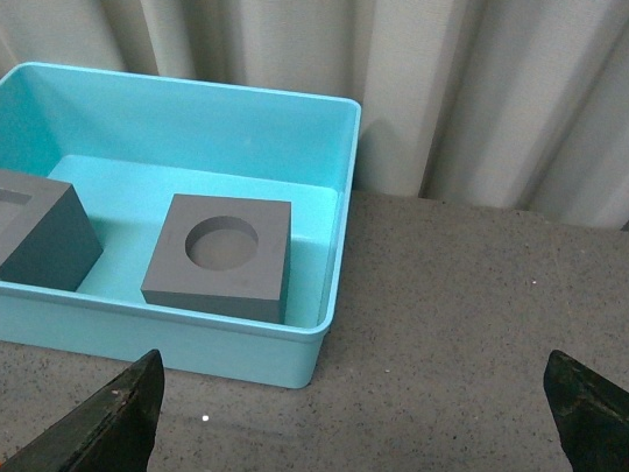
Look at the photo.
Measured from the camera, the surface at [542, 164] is 18.0 in away.
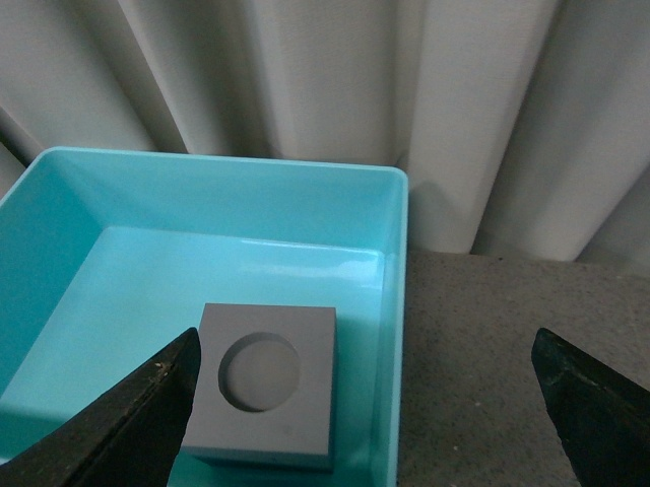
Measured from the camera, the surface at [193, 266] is 15.5 in away.
